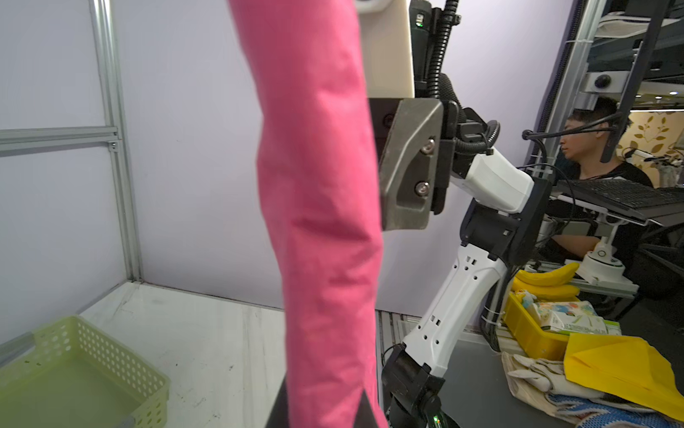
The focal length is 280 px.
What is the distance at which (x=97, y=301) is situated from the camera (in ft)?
2.283

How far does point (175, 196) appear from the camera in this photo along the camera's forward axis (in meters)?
0.736

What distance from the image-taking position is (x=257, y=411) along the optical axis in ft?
1.617

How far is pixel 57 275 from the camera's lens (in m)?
0.597

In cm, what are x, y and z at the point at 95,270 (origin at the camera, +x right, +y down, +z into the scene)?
(-64.3, 13.8, 69.3)

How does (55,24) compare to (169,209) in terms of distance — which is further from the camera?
(169,209)

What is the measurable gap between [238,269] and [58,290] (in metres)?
0.398

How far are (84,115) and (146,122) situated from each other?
0.122m

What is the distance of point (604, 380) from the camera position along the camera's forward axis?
1.926 ft

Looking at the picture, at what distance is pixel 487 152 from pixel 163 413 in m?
0.573

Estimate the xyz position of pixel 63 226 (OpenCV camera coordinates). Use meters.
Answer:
(-0.628, 0.027, 0.594)

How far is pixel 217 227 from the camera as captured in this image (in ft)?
2.466

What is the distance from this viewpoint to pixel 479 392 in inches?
23.92

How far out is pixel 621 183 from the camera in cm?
67.0

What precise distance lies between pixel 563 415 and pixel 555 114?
55.3 cm

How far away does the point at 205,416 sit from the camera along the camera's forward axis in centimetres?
46.9

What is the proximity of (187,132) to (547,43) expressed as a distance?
81.0 cm

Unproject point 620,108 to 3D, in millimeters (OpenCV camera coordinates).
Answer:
(425, -151, 467)

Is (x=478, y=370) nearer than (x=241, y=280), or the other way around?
(x=478, y=370)

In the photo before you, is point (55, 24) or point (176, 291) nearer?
point (55, 24)

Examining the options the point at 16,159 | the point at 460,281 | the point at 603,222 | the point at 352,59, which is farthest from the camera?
the point at 603,222

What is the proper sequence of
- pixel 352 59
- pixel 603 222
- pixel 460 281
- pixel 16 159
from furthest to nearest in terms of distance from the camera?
pixel 603 222 → pixel 16 159 → pixel 460 281 → pixel 352 59

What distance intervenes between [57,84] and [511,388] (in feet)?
3.640
